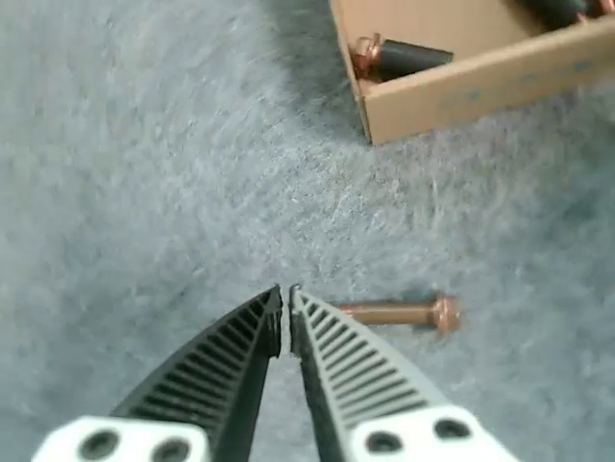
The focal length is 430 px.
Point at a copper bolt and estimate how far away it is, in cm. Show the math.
Position in the image: (394, 312)
Endpoints: (350, 303), (459, 314)
Size in pixels = √((459 − 350)² + (314 − 303)²) = 110 px
Physical size ≈ 5.0 cm
Distance = focal length × physical size / size in pixels = 430 × 5.0 / 110 = 19.5 cm
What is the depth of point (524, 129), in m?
0.205
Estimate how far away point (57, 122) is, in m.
0.277
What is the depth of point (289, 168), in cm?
23.2
